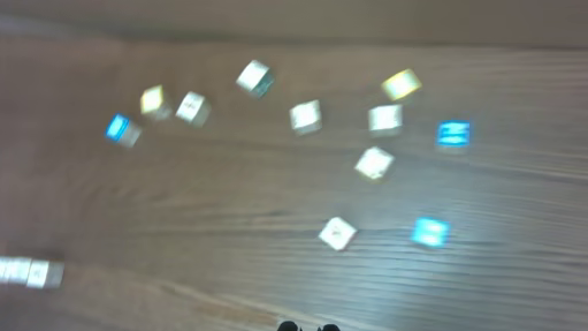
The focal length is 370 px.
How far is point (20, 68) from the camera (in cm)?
66.8
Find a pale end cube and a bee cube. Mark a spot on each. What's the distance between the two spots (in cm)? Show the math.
Pale end cube: at (374, 163), depth ≈ 45.0 cm
Bee cube: at (305, 114), depth ≈ 48.6 cm
Gap across the image ≈ 10.8 cm
Depth gap = 48.6 − 45.0 = 3.6 cm
Total distance = √(gap across the image² + depth gap²) = √(10.8² + 3.6²) = 11.4 cm
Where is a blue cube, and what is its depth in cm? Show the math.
Location: (453, 133)
Edge pixels: (437, 133), (470, 133)
Apparent span = 470 − 437 = 33 px
Actual span ≈ 3.6 cm
Distance = focal length × actual span ÷ apparent span = 370 × 3.6 ÷ 33 = 40.4 cm
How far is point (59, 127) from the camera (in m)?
0.617
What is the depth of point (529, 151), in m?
0.442
